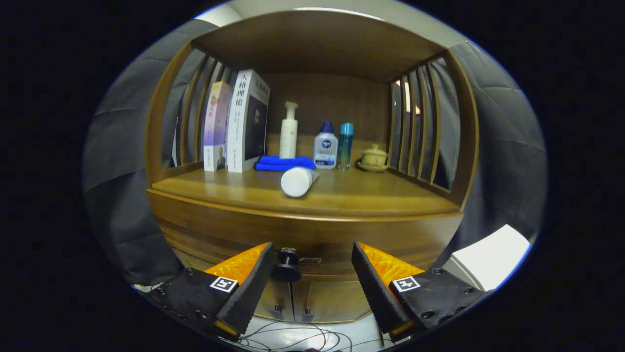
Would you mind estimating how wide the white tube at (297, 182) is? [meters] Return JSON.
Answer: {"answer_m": 0.036}
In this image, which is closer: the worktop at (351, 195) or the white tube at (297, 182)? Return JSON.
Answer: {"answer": "white tube"}
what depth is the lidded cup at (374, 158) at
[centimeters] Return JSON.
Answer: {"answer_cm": 38.6}
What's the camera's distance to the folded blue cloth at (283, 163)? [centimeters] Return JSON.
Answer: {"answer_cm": 33.2}
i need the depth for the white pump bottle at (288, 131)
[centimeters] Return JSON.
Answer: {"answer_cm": 36.5}
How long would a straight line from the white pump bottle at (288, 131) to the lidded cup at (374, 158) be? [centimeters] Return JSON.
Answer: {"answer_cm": 22.6}
